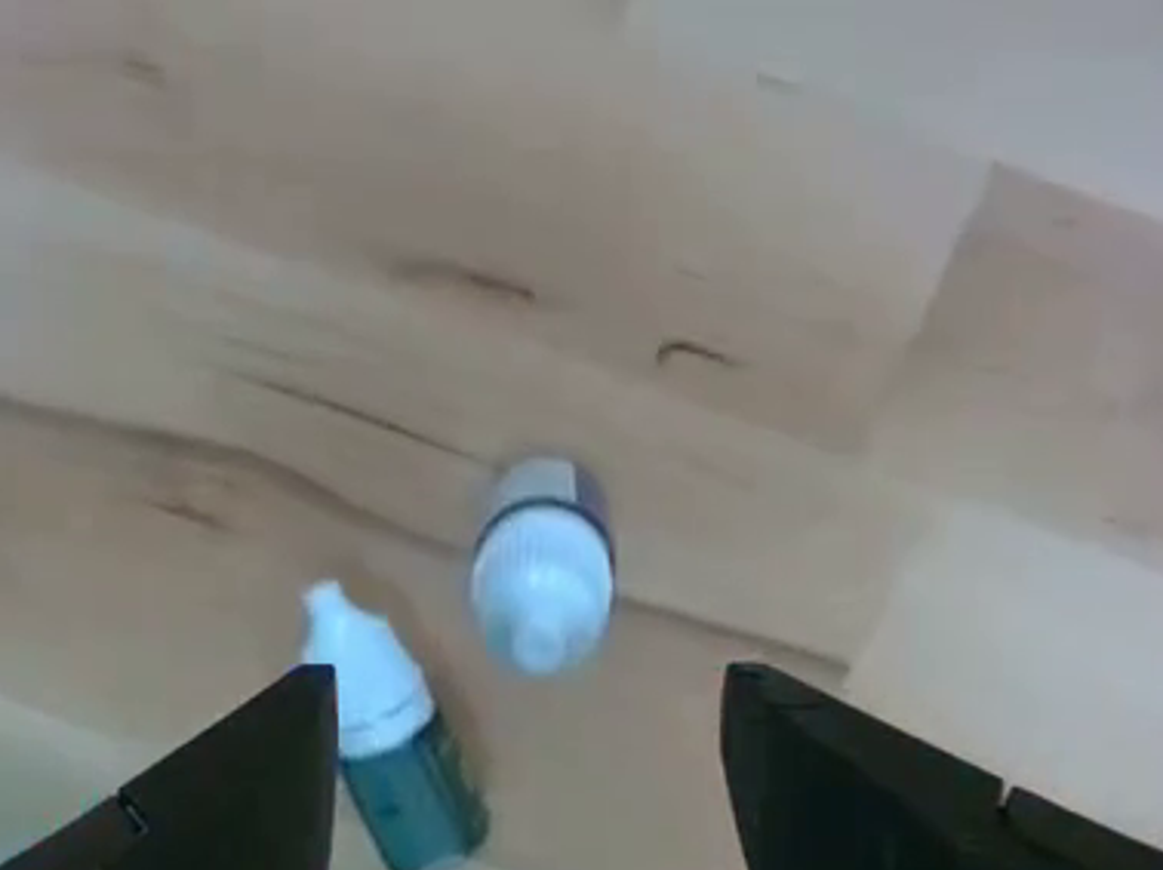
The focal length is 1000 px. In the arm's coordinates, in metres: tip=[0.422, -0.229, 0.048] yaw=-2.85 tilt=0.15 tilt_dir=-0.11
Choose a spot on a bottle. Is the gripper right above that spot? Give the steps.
Bottle: pixel (416, 800)
Spot straight below the gripper: (556, 674)
Error right in the image ≈ -0.021 m
Error up in the image ≈ -0.032 m
Image right, in the arm's axes = (cos(yaw), sin(yaw)) = (cos(-2.85), sin(-2.85)) = (-0.958, -0.287)
Image up, in the arm's axes = (-sin(yaw), cos(yaw)) = (0.287, -0.958)
Move = error right * image right + error up * image up = -0.021 * (-0.958, -0.287) + (-0.032) * (0.287, -0.958) = (0.011, 0.037) m
Goal = tip + move = (0.422, -0.229) + (0.011, 0.037) = (0.433, -0.192) m
Length of the move = sqrt(0.011^2 + 0.037^2) = 0.039 m
Lined up (within 0.02 m)? 0.039 >= 0.02, so no
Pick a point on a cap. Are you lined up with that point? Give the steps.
Cap: pixel (370, 736)
Spot straight below the gripper: (556, 674)
Error right in the image ≈ -0.027 m
Error up in the image ≈ -0.022 m
Image right, in the arm's axes = (cos(yaw), sin(yaw)) = (cos(-2.85), sin(-2.85)) = (-0.958, -0.287)
Image up, in the arm's axes = (-sin(yaw), cos(yaw)) = (0.287, -0.958)
Move = error right * image right + error up * image up = -0.027 * (-0.958, -0.287) + (-0.022) * (0.287, -0.958) = (0.020, 0.029) m
Goal = tip + move = (0.422, -0.229) + (0.020, 0.029) = (0.442, -0.200) m
Length of the move = sqrt(0.020^2 + 0.029^2) = 0.035 m
Lined up (within 0.02 m)? 0.035 >= 0.02, so no
